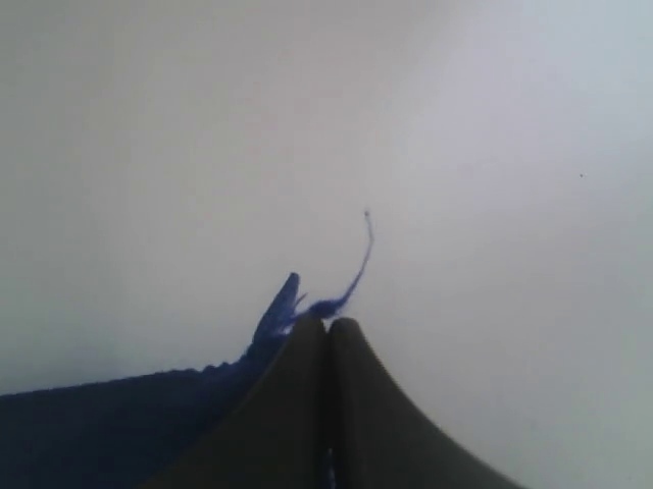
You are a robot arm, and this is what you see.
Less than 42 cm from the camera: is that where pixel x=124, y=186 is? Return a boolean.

True

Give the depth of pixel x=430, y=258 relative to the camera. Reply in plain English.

Roughly 22 cm.

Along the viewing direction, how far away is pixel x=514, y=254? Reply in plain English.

It's roughly 23 cm from the lens.

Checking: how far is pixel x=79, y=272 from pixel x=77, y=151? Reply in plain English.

Somewhere around 6 cm.

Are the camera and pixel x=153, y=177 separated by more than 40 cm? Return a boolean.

False

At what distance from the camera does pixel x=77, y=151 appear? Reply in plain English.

Somewhere near 22 cm.

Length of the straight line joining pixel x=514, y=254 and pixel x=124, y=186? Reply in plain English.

Approximately 17 cm.

